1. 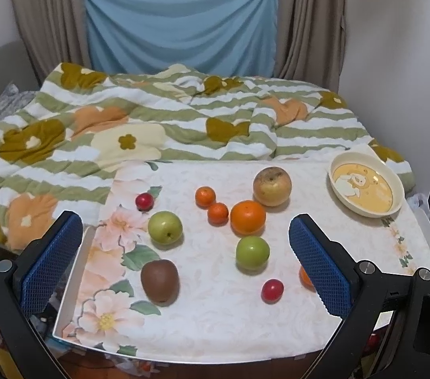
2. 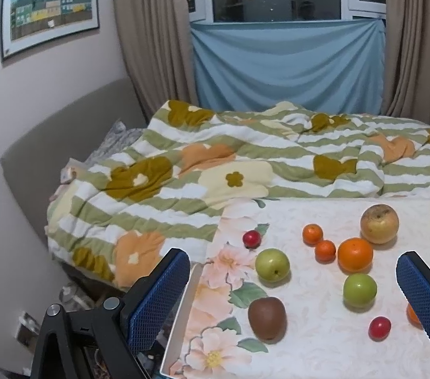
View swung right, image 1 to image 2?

No

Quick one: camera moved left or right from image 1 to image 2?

Left

